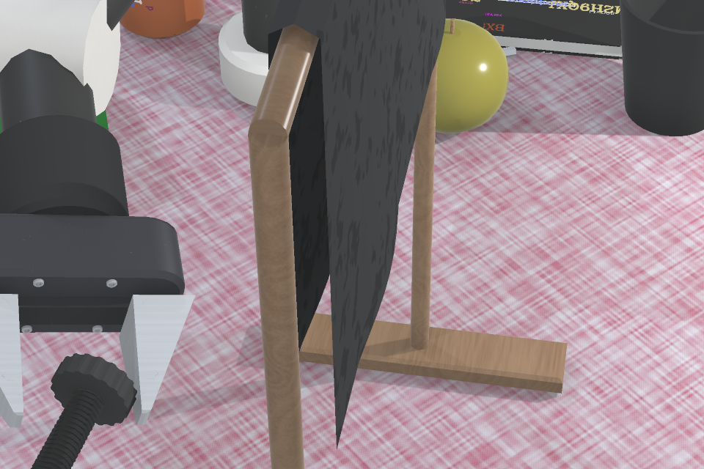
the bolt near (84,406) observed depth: 75.3 cm
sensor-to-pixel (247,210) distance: 101.8 cm
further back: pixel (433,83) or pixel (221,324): pixel (221,324)
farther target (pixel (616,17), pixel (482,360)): pixel (616,17)
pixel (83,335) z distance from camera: 94.4 cm
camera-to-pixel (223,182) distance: 103.7 cm
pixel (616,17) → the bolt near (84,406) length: 53.6 cm
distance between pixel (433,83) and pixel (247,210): 25.5 cm
